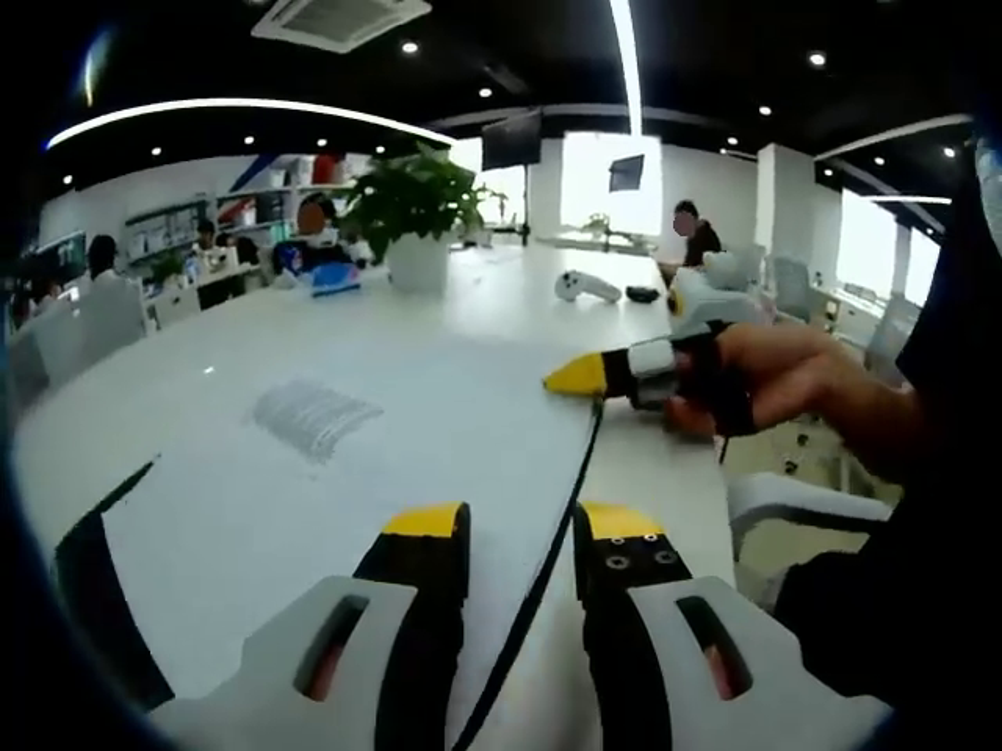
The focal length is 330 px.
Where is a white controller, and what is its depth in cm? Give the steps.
Pixel: (587, 287)
Edge pixels: (554, 285), (617, 287)
Apparent size = sqrt((617 - 554)^2 + (287 - 285)^2) = 63 px
Real size ≈ 12.6 cm
Depth = focal length * real size / apparent size = 330 * 12.6 / 63 = 66.0 cm
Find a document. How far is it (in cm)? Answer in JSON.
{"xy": [329, 456], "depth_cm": 18.7}
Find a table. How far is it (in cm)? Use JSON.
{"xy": [501, 307], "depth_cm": 56.7}
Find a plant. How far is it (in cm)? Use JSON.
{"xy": [410, 194], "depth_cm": 57.3}
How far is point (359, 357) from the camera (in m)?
0.338
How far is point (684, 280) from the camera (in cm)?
24.8
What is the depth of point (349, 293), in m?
0.698
